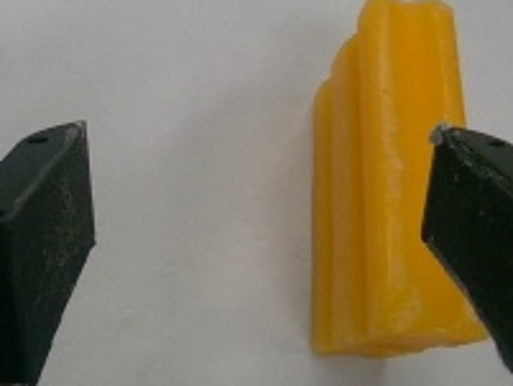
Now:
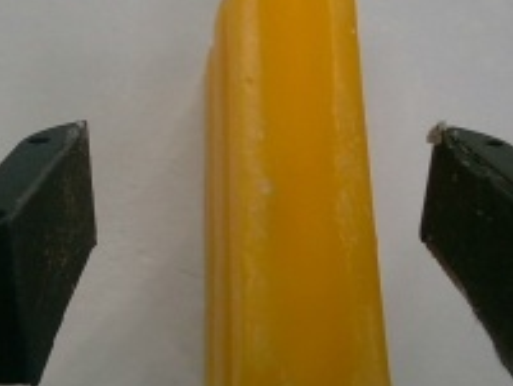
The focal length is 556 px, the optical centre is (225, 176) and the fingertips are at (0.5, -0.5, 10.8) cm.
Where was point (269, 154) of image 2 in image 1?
[401, 142]
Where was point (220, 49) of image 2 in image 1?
[347, 75]
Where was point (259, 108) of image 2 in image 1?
[392, 110]
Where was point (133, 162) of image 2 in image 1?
[255, 167]
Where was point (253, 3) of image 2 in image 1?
[385, 39]
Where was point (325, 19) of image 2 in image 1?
[437, 54]
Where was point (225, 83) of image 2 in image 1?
[356, 97]
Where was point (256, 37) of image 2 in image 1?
[388, 62]
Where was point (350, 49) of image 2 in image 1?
[455, 76]
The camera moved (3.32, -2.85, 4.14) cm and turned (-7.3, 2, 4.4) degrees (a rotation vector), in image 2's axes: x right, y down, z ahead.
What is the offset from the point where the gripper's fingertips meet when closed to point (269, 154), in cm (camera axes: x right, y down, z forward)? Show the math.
Match in image 1: (401, 142)
Lens distortion: small
Without the rotation = (401, 142) rotated by (7.3, -2, -4.4) degrees = (377, 58)
Shift in x = 377 - 269 = 108 px
Pixels from centre = 377 - 225 = 152 px
Depth = (focal length · move right - pixels from centre · move ahead) / shift = (556 · 3.32 - 152 · 4.14) / 108 = (1845.92 - 629.28) / 108 = 1216.64 / 108 = 11.3 cm
Right of the camera = (x - centre x) · depth / focal length = (269 - 225) · 11.3 / 556 = 0.9 cm
Down from the camera = (y - centre y) · depth / focal length = (154 - 176) · 11.3 / 556 = -0.4 cm
From the fingertips = (right, down, depth) - fingertips = (0.9, -0.4, 11.3) - (0.5, -0.5, 10.8) = (0.4, 0.1, 0.5) cm
If I closed now, would that point be between the fingertips? maybe
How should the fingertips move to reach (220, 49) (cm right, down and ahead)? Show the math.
Match in image 1: (347, 75)
Lens distortion: small
Without the rotation = (347, 75) rotated by (7.3, -2, -4.4) degrees = (319, -8)
Shift in x = 319 - 220 = 99 px
Pixels from centre = 319 - 225 = 94 px
Depth = (focal length · move right - pixels from centre · move ahead) / shift = (556 · 3.32 - 94 · 4.14) / 99 = (1845.92 - 389.16) / 99 = 1456.76 / 99 = 14.7 cm
Right of the camera = (x - centre x) · depth / focal length = (220 - 225) · 14.7 / 556 = -0.1 cm
Down from the camera = (y - centre y) · depth / focal length = (49 - 176) · 14.7 / 556 = -3.4 cm
From the fingertips = (right, down, depth) - fingertips = (-0.1, -3.4, 14.7) - (0.5, -0.5, 10.8) = (-0.6, -2.9, 3.9) cm
If I closed now, would that point be between the fingertips? no
